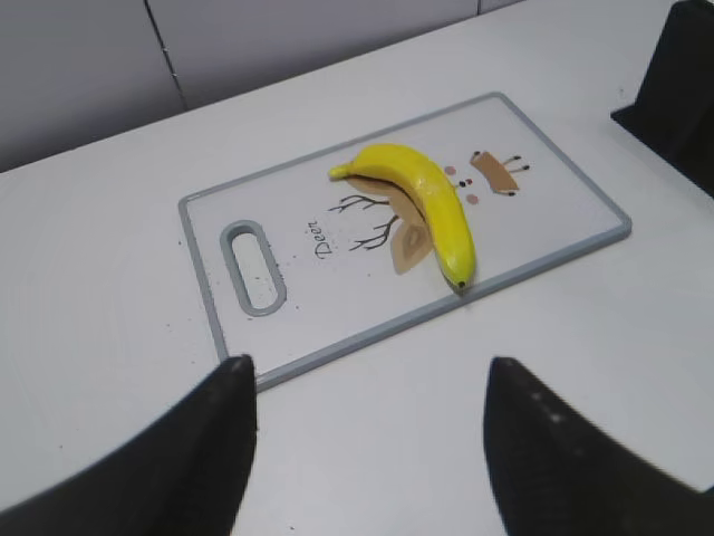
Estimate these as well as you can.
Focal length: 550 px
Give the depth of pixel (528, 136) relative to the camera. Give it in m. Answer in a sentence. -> In camera coordinates, pixel (528, 136) has a depth of 0.558 m.
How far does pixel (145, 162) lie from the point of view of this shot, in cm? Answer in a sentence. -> Along the camera's viewing axis, pixel (145, 162) is 58.8 cm out.
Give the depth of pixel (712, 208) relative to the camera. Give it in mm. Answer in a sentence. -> Measured from the camera, pixel (712, 208) is 490 mm away.
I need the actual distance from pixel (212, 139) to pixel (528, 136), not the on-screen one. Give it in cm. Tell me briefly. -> Straight-line distance, pixel (212, 139) to pixel (528, 136): 33.5 cm.
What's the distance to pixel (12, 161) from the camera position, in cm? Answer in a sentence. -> The estimated depth of pixel (12, 161) from the camera is 63.9 cm.
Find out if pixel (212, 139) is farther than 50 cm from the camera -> Yes.
